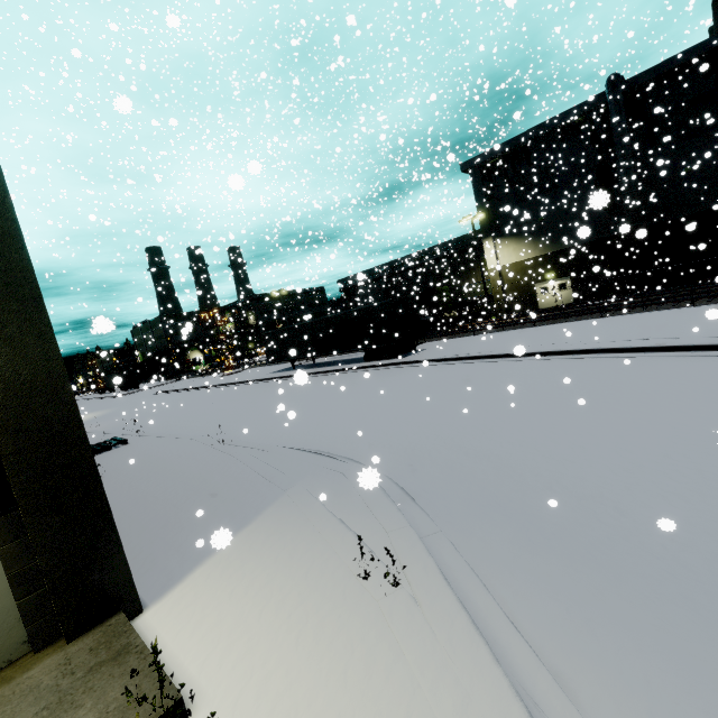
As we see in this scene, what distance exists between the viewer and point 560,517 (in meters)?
4.64

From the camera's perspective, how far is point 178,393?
37.1 meters

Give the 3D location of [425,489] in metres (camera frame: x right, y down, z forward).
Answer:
(1.14, 2.23, 6.13)

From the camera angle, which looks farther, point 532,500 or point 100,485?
point 532,500

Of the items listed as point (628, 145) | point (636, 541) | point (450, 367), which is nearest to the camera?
point (636, 541)

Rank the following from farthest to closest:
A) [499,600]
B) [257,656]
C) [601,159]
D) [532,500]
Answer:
[601,159] > [532,500] > [499,600] > [257,656]

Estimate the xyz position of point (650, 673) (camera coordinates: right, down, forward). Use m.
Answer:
(2.18, 2.36, 2.69)

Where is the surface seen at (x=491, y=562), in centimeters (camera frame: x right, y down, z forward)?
(154, 235, 415)

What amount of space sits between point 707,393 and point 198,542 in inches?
395

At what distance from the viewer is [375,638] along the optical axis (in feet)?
10.5

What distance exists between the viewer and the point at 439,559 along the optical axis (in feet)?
14.1

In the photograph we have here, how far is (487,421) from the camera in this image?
28.5 ft

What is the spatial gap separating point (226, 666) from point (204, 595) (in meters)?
1.25

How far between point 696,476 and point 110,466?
14.8 metres

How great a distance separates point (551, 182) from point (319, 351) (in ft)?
84.5

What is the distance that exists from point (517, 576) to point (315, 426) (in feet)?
28.2

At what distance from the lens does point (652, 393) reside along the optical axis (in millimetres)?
8055

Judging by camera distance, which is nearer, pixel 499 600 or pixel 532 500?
pixel 499 600

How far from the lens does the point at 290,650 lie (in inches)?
130

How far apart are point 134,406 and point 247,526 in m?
34.1

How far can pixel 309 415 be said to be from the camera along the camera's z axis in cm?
1368

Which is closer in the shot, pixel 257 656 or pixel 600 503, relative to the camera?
pixel 257 656

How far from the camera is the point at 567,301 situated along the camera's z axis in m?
33.4
